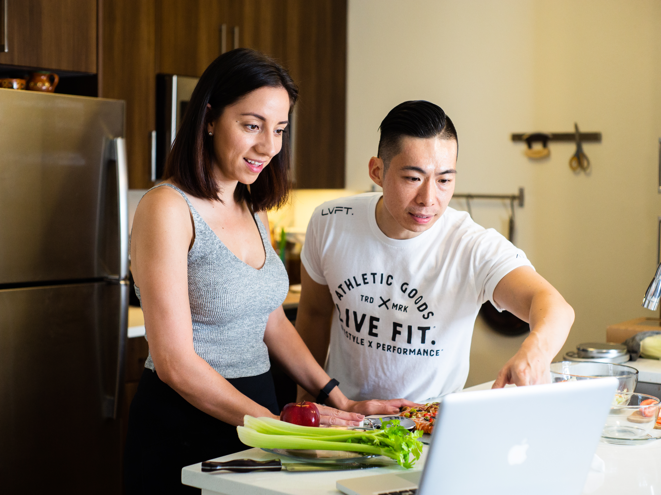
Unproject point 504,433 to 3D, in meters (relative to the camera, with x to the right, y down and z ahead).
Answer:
(0.22, 0.23, 0.88)

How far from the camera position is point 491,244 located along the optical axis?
1594mm

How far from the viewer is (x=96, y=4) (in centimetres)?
259

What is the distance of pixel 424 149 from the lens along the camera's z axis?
1.53 meters

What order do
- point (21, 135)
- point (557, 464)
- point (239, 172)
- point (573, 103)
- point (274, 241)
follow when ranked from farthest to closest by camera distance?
point (274, 241) → point (573, 103) → point (21, 135) → point (239, 172) → point (557, 464)

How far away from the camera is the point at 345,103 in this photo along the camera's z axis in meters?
4.00

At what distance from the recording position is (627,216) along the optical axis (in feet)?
10.3

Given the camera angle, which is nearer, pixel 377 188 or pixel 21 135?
pixel 21 135

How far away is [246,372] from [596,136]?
7.56ft

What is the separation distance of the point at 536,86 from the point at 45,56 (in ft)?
7.10

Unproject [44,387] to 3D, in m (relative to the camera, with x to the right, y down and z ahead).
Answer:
(-0.95, 0.46, 2.34)

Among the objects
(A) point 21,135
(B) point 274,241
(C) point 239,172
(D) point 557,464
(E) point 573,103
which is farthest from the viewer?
(B) point 274,241

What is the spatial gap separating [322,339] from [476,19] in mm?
2240

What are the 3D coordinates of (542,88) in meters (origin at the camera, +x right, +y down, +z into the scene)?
(1.00, -0.75, 3.33)

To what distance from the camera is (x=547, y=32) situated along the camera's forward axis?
331 cm

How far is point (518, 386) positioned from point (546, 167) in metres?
2.41

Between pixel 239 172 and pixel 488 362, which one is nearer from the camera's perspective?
pixel 239 172

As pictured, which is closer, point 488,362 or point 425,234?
point 425,234

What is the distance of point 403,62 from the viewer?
3.77 meters

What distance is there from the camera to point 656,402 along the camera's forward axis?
1.32m

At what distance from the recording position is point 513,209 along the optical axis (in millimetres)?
3449

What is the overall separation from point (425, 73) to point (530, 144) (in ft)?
2.31

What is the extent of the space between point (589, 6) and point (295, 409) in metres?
2.69
